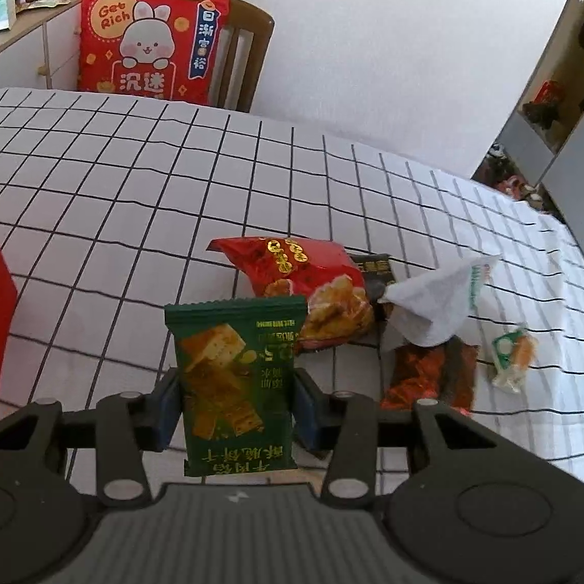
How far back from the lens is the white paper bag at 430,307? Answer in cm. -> 21.3 centimeters.
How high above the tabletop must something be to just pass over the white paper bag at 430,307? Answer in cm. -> 7.1 centimeters.
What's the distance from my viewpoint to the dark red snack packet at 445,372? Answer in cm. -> 22.0 centimeters.
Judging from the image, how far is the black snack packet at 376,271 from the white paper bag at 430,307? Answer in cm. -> 7.0 centimeters.
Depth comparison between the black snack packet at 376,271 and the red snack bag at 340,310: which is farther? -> The black snack packet.
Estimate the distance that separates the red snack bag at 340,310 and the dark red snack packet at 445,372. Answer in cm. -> 8.5 centimeters.
